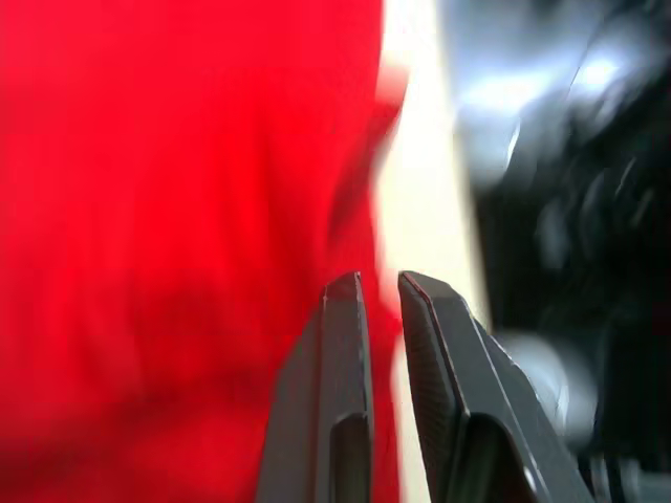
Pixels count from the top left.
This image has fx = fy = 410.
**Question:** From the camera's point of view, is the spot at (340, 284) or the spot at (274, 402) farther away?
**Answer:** The spot at (340, 284) is farther.

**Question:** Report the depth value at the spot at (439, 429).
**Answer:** The depth is 2.5 inches.

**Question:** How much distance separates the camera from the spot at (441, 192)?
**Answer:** The camera is 7.8 inches from the spot at (441, 192).

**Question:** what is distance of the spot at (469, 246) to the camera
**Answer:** Close to 7.6 inches.

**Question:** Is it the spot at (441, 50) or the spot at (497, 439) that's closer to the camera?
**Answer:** It looks like the spot at (497, 439) is nearer.

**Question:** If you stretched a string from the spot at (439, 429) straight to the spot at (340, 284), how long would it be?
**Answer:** Close to 1.4 inches.

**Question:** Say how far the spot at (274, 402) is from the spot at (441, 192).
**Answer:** approx 6.2 inches

